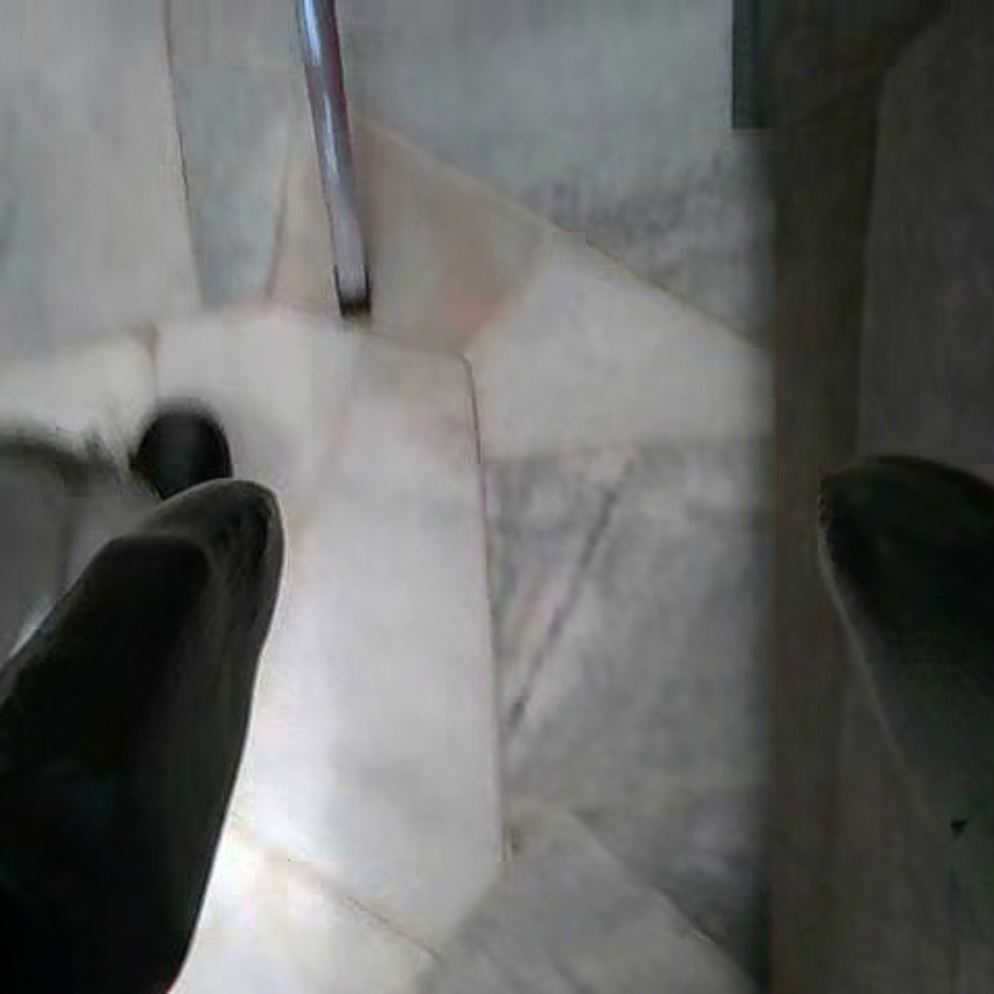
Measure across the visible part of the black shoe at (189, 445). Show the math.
Physical size ≈ 7.4 cm
Edge pixels: (131, 466), (225, 433)
Size in pixels = √((225 - 131)² + (466 - 433)²) = 100 px
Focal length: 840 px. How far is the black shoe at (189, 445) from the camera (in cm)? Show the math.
Distance from the camera = focal length × physical size / size in pixels = 840 × 7.4 / 100 = 62.2 cm
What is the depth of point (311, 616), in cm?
65.0
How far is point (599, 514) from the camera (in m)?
0.66
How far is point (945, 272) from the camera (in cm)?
35.8
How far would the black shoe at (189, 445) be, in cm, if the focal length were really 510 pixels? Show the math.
Distance from the camera = focal length × physical size / size in pixels = 510 × 7.4 / 100 = 37.7 cm
